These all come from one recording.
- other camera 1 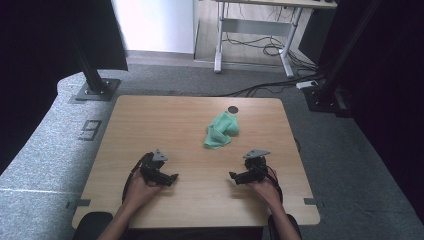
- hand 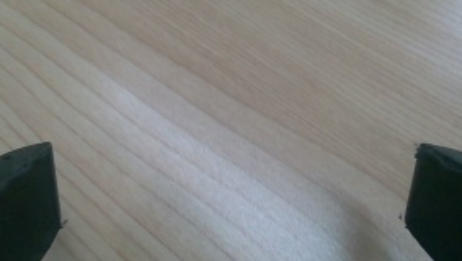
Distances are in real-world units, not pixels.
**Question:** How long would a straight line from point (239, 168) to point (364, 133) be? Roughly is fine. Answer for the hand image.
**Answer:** 5 centimetres

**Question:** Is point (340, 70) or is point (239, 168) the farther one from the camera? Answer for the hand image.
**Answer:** point (340, 70)

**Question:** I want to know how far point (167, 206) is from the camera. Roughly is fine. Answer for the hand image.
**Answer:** 11 centimetres

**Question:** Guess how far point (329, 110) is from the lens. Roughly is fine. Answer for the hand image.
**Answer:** 13 centimetres

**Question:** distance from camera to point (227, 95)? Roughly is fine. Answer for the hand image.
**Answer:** 14 centimetres

